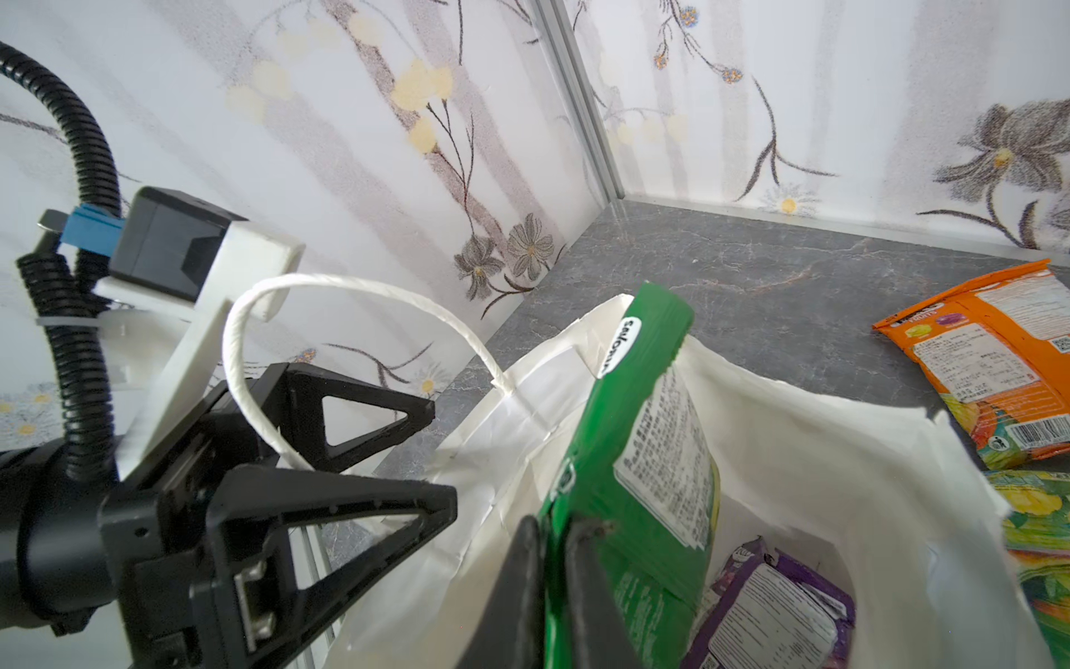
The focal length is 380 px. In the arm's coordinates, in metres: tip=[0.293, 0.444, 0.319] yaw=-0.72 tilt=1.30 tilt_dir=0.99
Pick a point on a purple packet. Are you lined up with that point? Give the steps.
Purple packet: at (782, 616)
Spot straight below the gripper: below the image
Error right in the image: about 0.051 m
Error up in the image: about 0.014 m
Image right, in the arm's axes = (cos(yaw), sin(yaw)) = (cos(-0.72), sin(-0.72)) = (0.752, -0.659)
Image up, in the arm's axes = (-sin(yaw), cos(yaw)) = (0.659, 0.752)
Move = error right * image right + error up * image up = 0.051 * (0.752, -0.659) + 0.014 * (0.659, 0.752) = (0.048, -0.023) m
Target = tip + move = (0.293, 0.444) + (0.048, -0.023) = (0.341, 0.421) m
Length of the move = sqrt(0.048^2 + (-0.023)^2) = 0.053 m
Lined up (within 0.02 m)? 0.053 >= 0.02, so no
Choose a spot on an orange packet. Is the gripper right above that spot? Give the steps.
Orange packet: at (986, 338)
Spot straight below the gripper: below the image
Error right in the image: about 0.273 m
Error up in the image: about 0.180 m
Image right, in the arm's axes = (cos(yaw), sin(yaw)) = (cos(-0.72), sin(-0.72)) = (0.752, -0.659)
Image up, in the arm's axes = (-sin(yaw), cos(yaw)) = (0.659, 0.752)
Move = error right * image right + error up * image up = 0.273 * (0.752, -0.659) + 0.180 * (0.659, 0.752) = (0.324, -0.045) m
Target = tip + move = (0.293, 0.444) + (0.324, -0.045) = (0.617, 0.399) m
Length of the move = sqrt(0.324^2 + (-0.045)^2) = 0.327 m
Lined up (within 0.02 m)? 0.327 >= 0.02, so no
